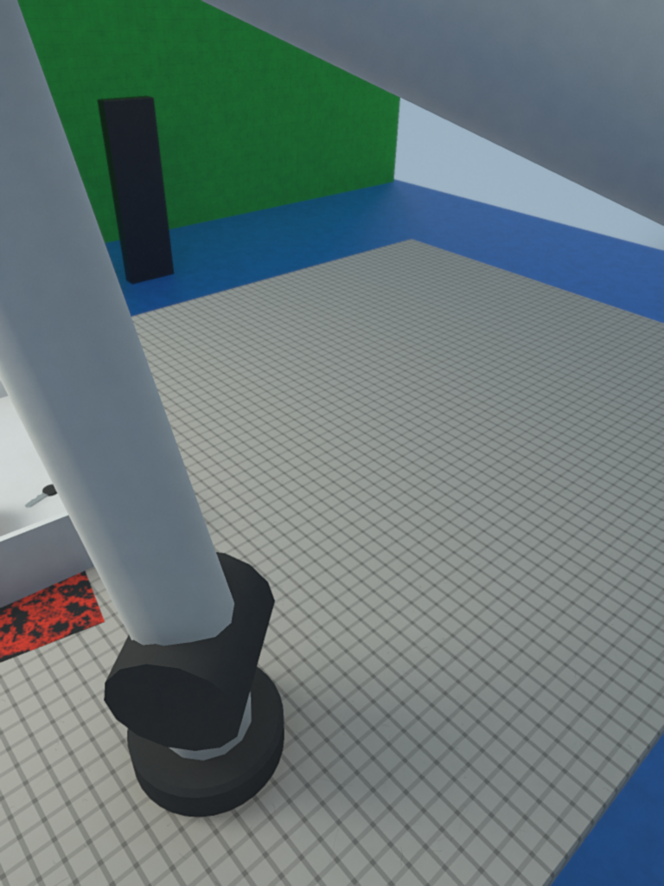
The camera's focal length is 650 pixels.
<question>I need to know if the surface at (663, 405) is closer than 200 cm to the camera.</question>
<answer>Yes</answer>
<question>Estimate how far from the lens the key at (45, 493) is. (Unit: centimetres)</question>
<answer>74.3</answer>
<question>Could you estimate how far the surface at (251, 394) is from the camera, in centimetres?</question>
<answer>95.4</answer>
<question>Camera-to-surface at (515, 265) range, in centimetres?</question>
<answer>388.2</answer>
